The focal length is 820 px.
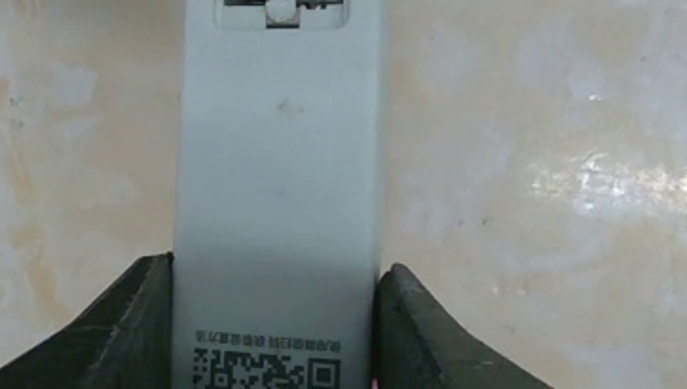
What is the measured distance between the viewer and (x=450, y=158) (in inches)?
9.06

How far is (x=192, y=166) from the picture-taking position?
139 mm

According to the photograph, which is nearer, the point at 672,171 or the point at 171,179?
the point at 672,171

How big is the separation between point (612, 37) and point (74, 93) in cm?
15.4

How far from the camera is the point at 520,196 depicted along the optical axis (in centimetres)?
22.9

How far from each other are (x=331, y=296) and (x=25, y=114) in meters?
0.154

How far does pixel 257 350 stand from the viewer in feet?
0.447

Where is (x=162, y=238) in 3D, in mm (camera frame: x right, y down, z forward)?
(-55, 13, 245)

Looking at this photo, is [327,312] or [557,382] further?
[557,382]

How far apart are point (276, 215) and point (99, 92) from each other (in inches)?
5.04

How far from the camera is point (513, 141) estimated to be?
227mm

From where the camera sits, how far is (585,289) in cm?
22.9

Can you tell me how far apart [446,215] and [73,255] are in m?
0.115

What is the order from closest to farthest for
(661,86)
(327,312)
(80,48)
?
1. (327,312)
2. (661,86)
3. (80,48)

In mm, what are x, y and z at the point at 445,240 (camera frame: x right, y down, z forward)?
(28, 13, 233)

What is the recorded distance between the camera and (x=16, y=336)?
25.6cm

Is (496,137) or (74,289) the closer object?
(496,137)

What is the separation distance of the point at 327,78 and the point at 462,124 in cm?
9.8

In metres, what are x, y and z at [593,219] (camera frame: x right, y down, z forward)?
(0.066, 0.007, 0.227)

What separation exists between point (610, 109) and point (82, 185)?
0.154 metres

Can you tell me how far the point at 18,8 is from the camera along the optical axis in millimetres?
244

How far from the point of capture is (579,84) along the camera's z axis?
0.223m

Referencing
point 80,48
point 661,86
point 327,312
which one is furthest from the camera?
point 80,48
